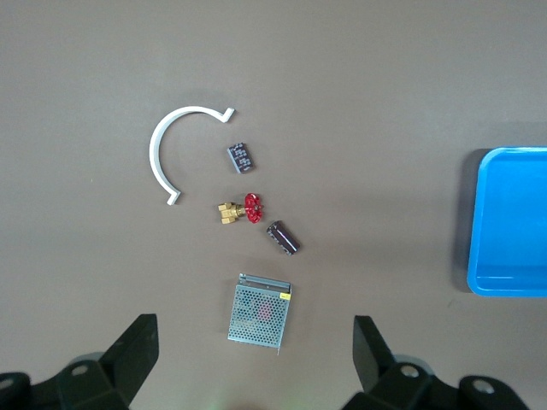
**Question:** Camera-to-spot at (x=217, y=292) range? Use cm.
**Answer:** Roughly 63.2 centimetres.

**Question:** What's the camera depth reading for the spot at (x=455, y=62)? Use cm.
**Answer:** Roughly 55.2 centimetres.

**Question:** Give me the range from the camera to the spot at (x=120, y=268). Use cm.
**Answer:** Roughly 62.8 centimetres.

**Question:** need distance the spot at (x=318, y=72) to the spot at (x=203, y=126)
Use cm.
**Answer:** Roughly 21.8 centimetres.

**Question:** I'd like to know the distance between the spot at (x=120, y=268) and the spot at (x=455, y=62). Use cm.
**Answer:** Roughly 70.1 centimetres.

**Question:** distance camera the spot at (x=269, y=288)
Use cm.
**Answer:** Roughly 59.9 centimetres.

